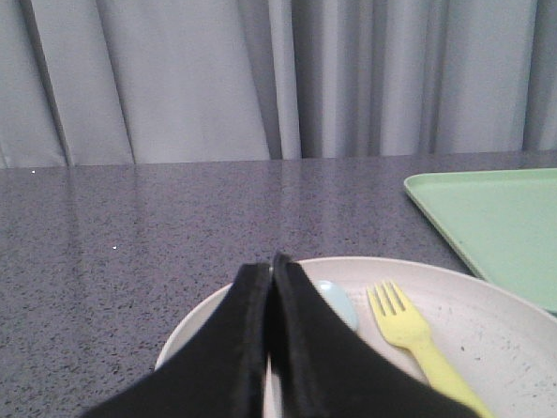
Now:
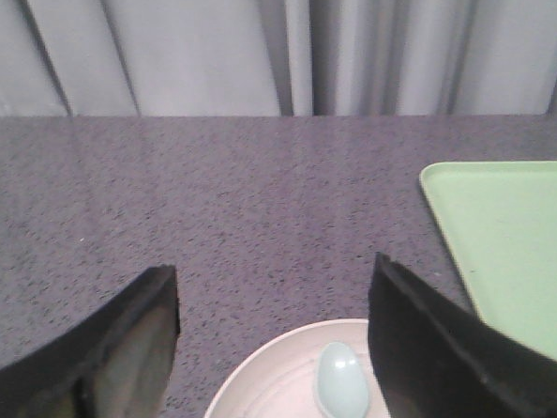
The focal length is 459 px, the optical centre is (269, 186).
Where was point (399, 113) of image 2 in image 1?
[384, 154]
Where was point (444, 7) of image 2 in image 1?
[412, 55]
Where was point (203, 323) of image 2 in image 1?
[189, 287]
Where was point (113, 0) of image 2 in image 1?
[118, 56]
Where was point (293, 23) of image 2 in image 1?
[279, 73]
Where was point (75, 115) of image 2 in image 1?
[73, 165]
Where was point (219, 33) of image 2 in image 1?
[212, 82]
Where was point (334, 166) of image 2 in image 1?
[322, 186]
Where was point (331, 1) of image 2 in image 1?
[311, 55]
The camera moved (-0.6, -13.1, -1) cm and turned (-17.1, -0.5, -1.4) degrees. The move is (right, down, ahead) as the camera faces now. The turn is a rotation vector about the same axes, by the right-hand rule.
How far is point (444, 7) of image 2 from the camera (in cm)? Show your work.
Same point in image 1: (412, 55)
Lens distortion: small
Corrected for the turn = (412, 55) rotated by (17.1, 0.5, 1.4) degrees = (443, -109)
Shift in y = -109 - 7 = -116 px
Pixels from centre = -109 - 186 = -295 px
Depth = (focal length * move down - pixels from centre * move ahead) / shift = (459 * (-13.1) - (-295) * (-1)) / (-116) = (-6012.9 - 295) / (-116) = -6307.9 / (-116) = 54.4 cm
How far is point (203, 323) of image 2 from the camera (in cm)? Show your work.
Same point in image 1: (189, 287)
Lens distortion: small
Corrected for the turn = (189, 287) rotated by (17.1, 0.5, 1.4) degrees = (194, 146)
Shift in y = 146 - 323 = -177 px
Pixels from centre = 146 - 186 = -40 px
Depth = (focal length * move down - pixels from centre * move ahead) / shift = (459 * (-13.1) - (-40) * (-1)) / (-177) = (-6012.9 - 40) / (-177) = -6052.9 / (-177) = 34.2 cm
